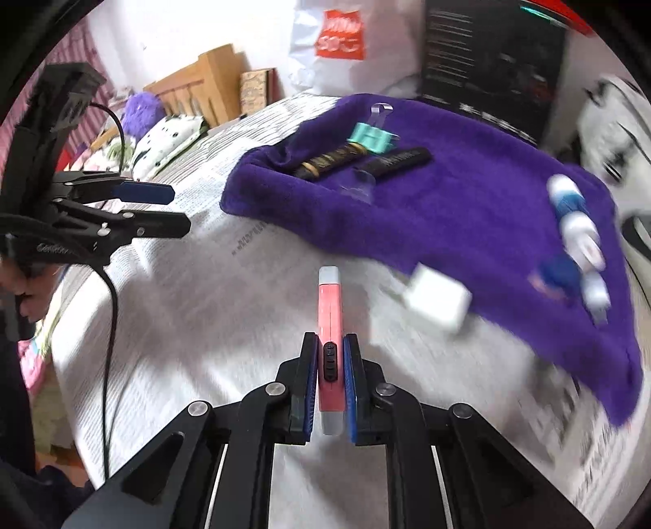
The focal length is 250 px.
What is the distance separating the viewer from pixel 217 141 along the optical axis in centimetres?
30.7

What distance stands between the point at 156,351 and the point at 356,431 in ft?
0.474

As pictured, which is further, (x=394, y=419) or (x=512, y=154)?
(x=512, y=154)

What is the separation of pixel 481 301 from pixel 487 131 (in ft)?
0.699

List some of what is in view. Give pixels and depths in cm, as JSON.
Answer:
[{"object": "newspaper", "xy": [212, 309], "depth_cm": 15.4}, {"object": "white charger cube", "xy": [438, 299], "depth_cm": 11.8}]

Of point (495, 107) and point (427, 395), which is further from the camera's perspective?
point (495, 107)

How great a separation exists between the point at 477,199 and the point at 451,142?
97 millimetres

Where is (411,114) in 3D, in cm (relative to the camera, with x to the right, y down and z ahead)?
(9.6, -19.2, 24.0)

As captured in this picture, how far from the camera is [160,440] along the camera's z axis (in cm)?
4.7

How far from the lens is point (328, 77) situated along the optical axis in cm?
31.2

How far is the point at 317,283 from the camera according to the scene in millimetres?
160

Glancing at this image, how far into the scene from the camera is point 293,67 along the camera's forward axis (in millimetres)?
348

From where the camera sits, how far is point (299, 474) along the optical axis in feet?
0.314

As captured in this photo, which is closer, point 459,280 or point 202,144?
point 459,280

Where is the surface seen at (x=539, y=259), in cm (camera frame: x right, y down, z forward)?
(16.2, -1.3, 14.5)

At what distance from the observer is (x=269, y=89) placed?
588 mm

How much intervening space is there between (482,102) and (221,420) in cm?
43.7

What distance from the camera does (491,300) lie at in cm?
11.6
